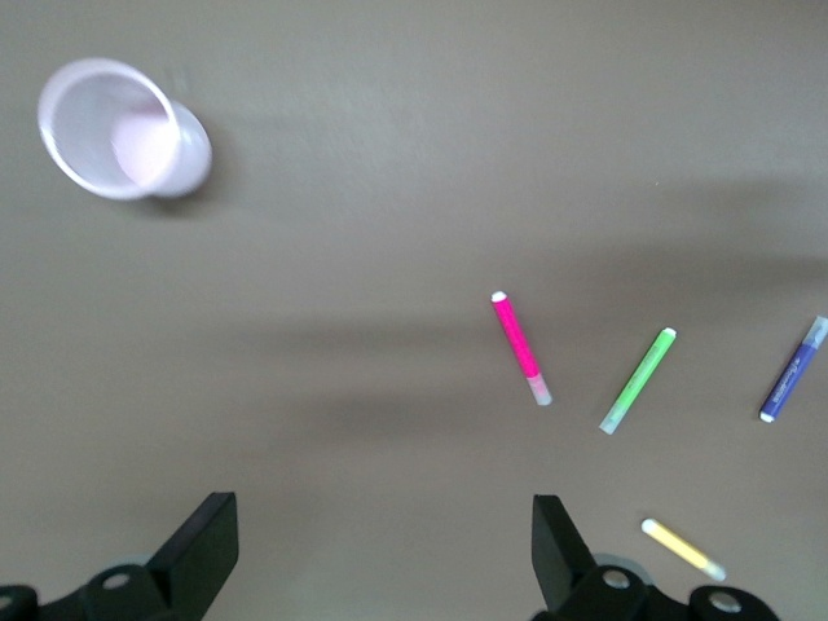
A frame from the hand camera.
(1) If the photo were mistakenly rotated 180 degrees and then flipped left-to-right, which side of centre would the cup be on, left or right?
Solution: left
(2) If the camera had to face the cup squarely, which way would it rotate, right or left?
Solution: left
